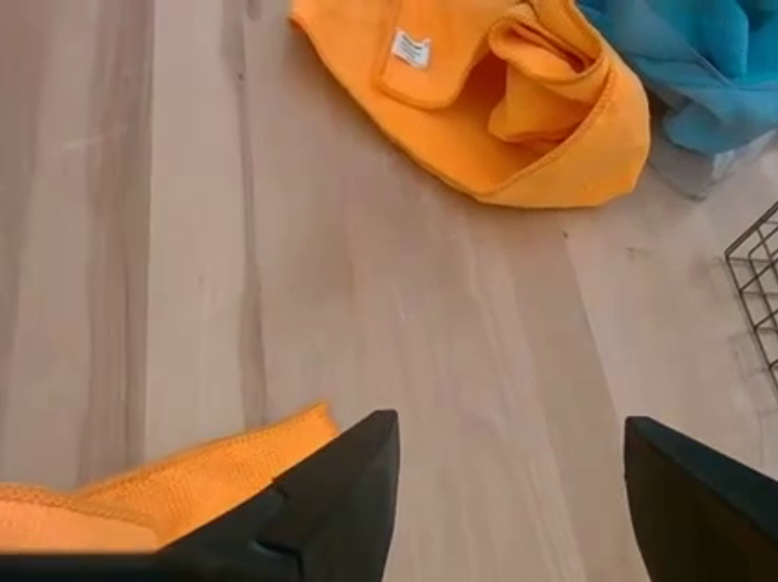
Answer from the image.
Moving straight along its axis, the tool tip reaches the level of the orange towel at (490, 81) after 11.7in.
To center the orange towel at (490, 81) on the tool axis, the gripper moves 0.2in right and 2.8in up.
